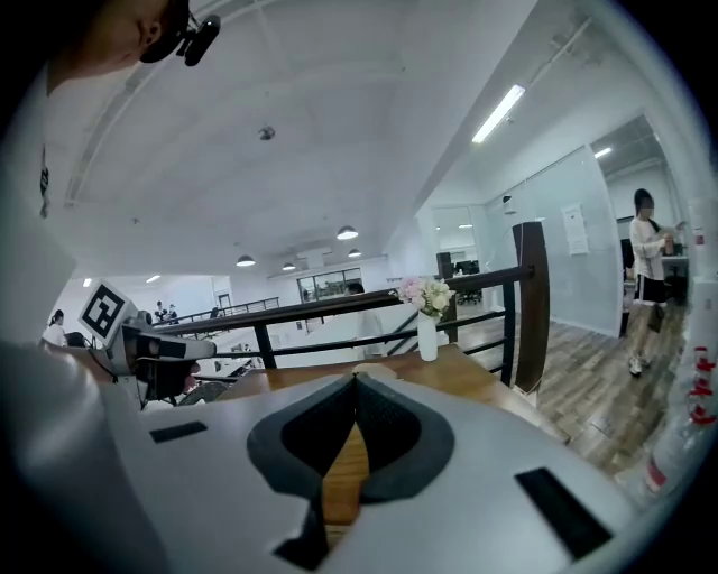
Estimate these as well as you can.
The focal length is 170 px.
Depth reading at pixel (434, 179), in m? About 1.71 meters.
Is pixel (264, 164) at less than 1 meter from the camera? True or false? False.
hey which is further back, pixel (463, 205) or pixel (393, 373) Pixel (463, 205).
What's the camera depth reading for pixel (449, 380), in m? About 0.46 meters.
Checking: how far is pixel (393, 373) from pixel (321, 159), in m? About 3.47 meters.
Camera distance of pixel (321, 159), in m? About 2.61 meters.
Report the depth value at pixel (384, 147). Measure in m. About 2.52 meters.
